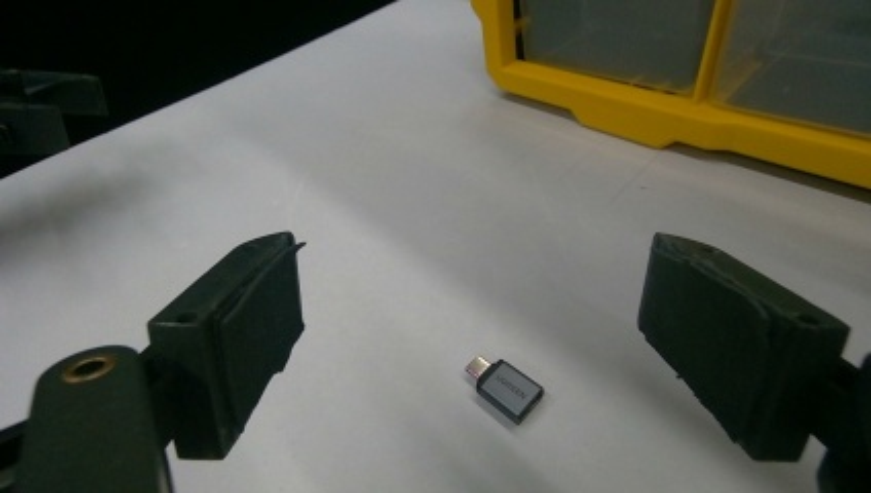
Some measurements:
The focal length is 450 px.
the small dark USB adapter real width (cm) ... 1.5
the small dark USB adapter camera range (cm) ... 15.1
